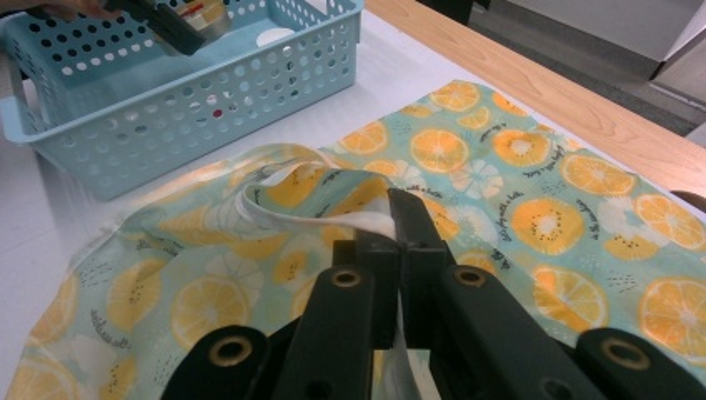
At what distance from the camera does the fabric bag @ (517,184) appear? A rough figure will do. Estimated at 29cm.
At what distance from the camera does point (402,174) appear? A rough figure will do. Estimated at 31cm.
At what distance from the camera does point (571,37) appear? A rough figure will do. Estimated at 150cm.
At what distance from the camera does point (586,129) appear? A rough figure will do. Estimated at 36cm.
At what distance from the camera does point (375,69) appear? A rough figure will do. Estimated at 40cm.
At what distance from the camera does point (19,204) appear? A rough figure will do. Estimated at 31cm.
